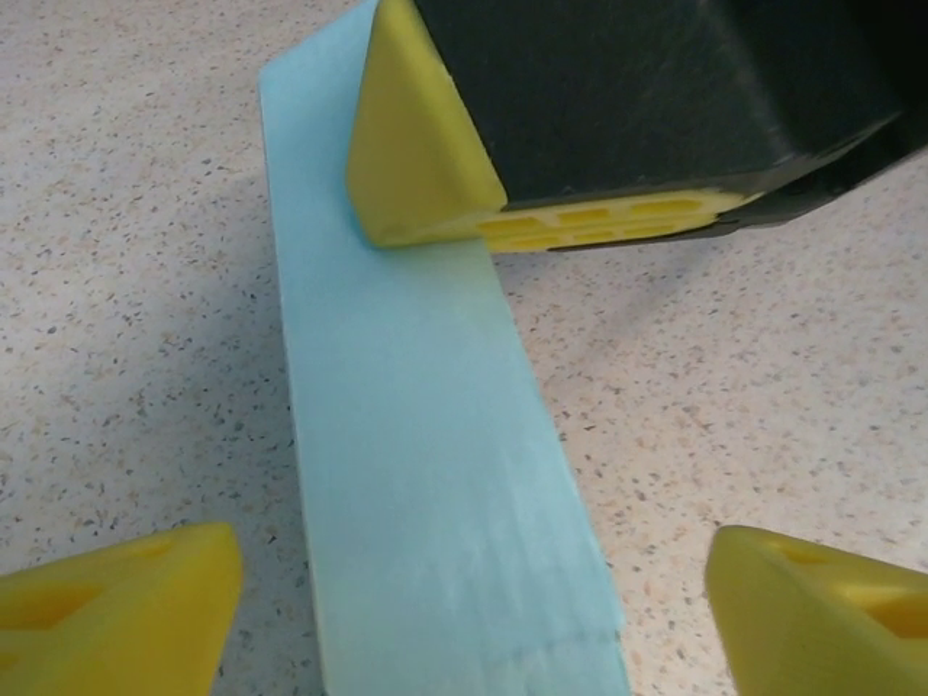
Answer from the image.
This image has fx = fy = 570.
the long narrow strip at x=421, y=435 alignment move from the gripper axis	Left 0.008 m, then up 0.023 m
